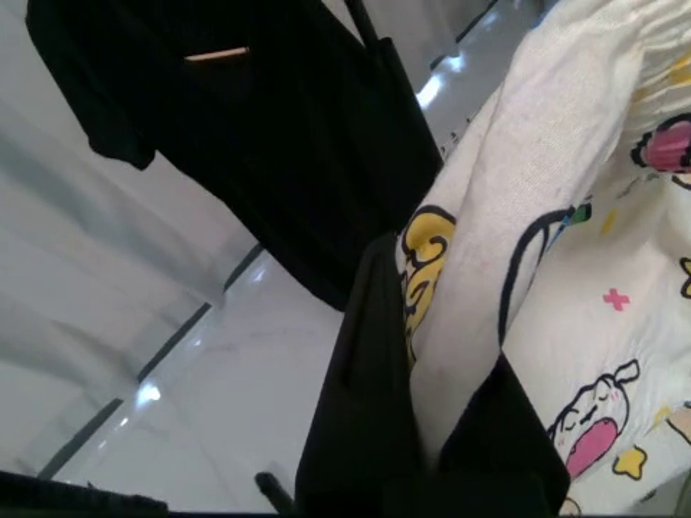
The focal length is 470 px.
How far away from the viewer does the spot at pixel (22, 466) sit? Give it in meters. Just the number.
1.46
Please give distance of the spot at pixel (233, 497) from the spot at pixel (271, 359). Give it in meters. Just the number.
0.37
Estimate depth: the spot at pixel (77, 413). Give it in meters. Just the number.
1.49
Depth of the spot at pixel (121, 252) from the viewer? Give it in meters. Just the number.
1.36
Estimate depth: the spot at pixel (271, 359). Give it in meters. Just the number.
1.39
Quick one: depth of the spot at pixel (327, 276)? Give it in meters. Just the number.
0.75
From the camera's point of view, is the spot at pixel (144, 311) more than 0.9 m away?
yes
Tell me the distance from the viewpoint to the spot at pixel (233, 497). Give it in meters. Just the number.
1.21
